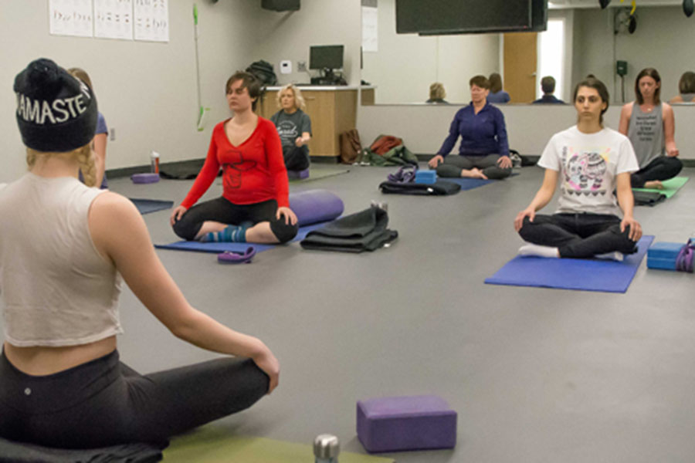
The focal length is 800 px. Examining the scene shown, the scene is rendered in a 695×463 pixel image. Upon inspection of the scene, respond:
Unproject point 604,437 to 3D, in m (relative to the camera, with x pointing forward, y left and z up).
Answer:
(2.02, -0.65, -0.52)

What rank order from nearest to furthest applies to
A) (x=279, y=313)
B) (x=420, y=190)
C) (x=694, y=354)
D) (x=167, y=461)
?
(x=167, y=461), (x=694, y=354), (x=279, y=313), (x=420, y=190)

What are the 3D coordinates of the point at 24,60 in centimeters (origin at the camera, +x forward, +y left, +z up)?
(710, 288, 153)

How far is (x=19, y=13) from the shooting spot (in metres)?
6.98

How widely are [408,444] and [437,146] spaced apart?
26.1 ft

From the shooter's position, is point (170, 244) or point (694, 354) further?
point (170, 244)

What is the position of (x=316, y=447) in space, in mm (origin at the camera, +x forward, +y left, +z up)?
(1558, 61, -424)

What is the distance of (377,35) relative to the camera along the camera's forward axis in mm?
9961

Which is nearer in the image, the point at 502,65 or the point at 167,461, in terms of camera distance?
the point at 167,461

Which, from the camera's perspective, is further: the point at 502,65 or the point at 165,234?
the point at 502,65

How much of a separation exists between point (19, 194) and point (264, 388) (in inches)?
29.3

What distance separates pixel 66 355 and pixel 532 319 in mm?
1921

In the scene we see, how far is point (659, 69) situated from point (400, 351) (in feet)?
25.1

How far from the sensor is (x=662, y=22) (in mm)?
9141

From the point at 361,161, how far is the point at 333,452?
8.18 metres

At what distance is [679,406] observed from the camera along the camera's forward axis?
2.21 meters

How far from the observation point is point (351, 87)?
387 inches

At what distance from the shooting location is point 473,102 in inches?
295

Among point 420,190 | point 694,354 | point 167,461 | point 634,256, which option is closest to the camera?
point 167,461

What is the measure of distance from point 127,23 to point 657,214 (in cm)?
552

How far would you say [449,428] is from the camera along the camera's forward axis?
1.97 metres

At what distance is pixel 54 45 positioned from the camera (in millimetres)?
7344

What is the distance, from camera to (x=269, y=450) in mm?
1953
